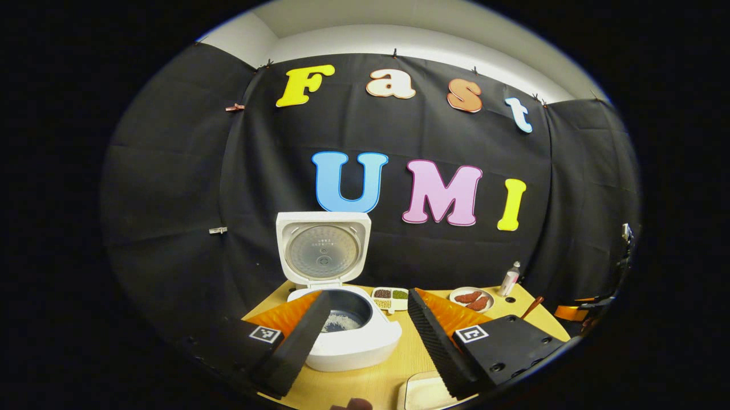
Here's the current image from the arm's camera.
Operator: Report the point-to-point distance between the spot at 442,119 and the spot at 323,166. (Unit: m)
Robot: Around 0.59 meters.
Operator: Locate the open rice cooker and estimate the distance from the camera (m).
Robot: 342,333, 0.27 meters
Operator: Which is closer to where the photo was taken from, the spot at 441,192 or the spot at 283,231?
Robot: The spot at 283,231.
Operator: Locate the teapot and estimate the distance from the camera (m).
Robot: Not in frame.
